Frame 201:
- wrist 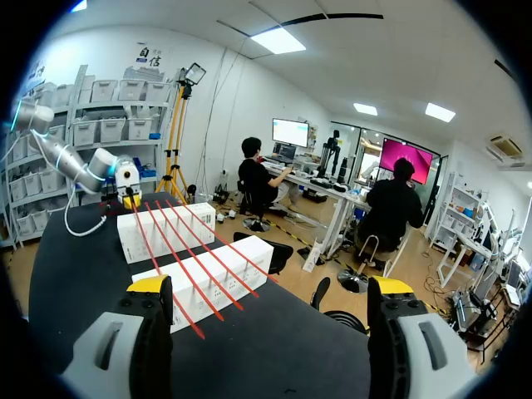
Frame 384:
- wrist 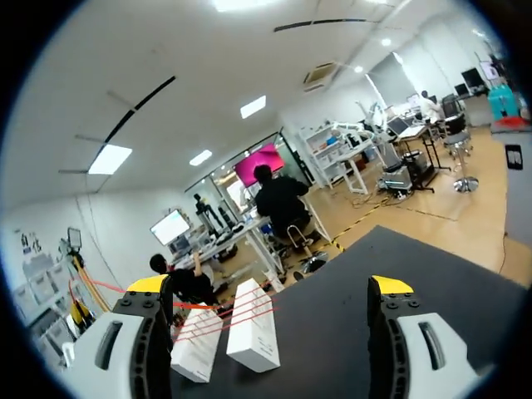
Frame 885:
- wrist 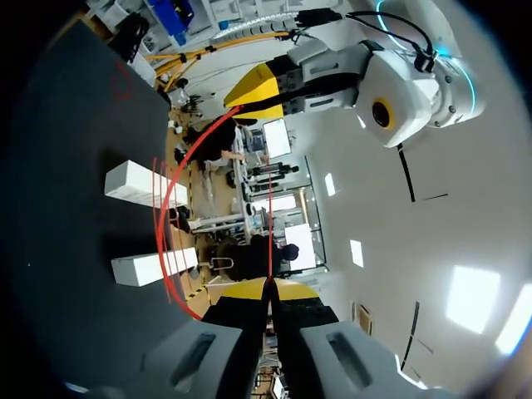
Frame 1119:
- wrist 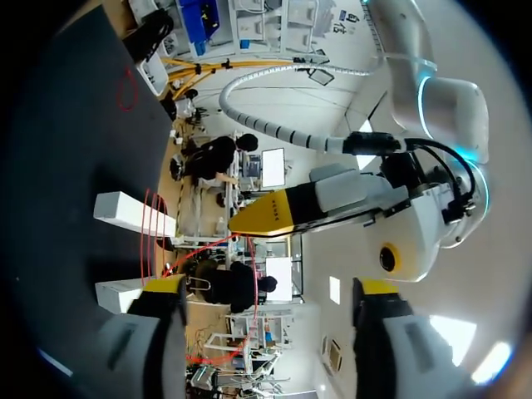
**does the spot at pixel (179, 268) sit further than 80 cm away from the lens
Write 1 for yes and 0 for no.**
1

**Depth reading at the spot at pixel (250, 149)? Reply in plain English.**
Depth: 191 cm.

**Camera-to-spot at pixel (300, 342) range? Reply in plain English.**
Maybe 382 cm.

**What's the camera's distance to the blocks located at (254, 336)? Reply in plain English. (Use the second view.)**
Roughly 29 cm from the viewpoint.

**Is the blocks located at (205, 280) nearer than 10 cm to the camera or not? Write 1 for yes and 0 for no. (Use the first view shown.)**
0

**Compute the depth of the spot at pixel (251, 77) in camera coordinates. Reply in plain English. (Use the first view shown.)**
I'd say 263 cm.

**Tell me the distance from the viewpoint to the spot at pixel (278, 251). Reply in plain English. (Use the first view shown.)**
The camera is 83 cm from the spot at pixel (278, 251).

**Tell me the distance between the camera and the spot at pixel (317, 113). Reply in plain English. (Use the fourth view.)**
The spot at pixel (317, 113) sits about 278 cm away.

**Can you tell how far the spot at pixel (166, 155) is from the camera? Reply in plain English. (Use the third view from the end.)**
308 cm, roughly.

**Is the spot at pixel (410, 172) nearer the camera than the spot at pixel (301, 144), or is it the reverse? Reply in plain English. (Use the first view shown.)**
Closer: the spot at pixel (410, 172)

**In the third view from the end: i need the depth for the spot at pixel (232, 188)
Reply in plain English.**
Looks like 564 cm.

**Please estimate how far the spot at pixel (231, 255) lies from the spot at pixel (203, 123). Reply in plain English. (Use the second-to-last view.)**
They're about 201 cm apart.

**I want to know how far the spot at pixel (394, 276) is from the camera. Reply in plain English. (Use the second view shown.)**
Looks like 32 cm.

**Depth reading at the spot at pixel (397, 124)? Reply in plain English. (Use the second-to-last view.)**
Approximately 10 cm.

